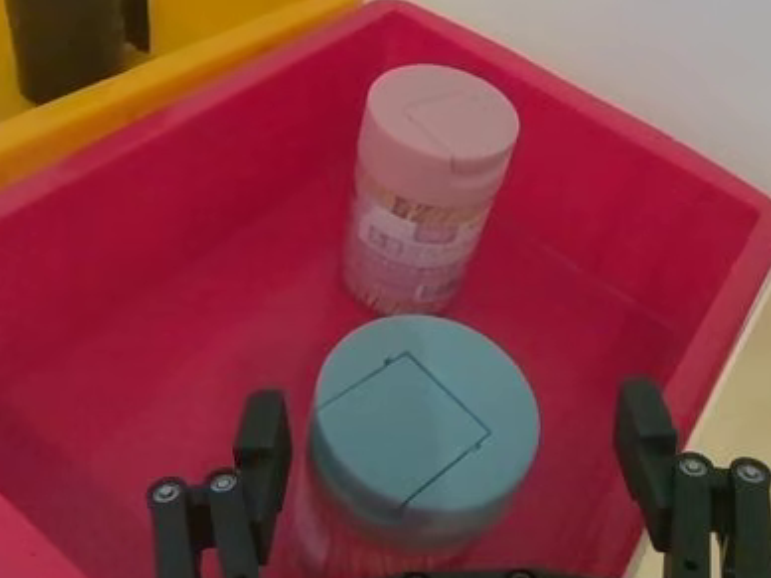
<question>Does a 8 cm opening suffice to grasp the blue-grey lid across its width?
[A] Yes
[B] No</question>
<answer>[A] Yes</answer>
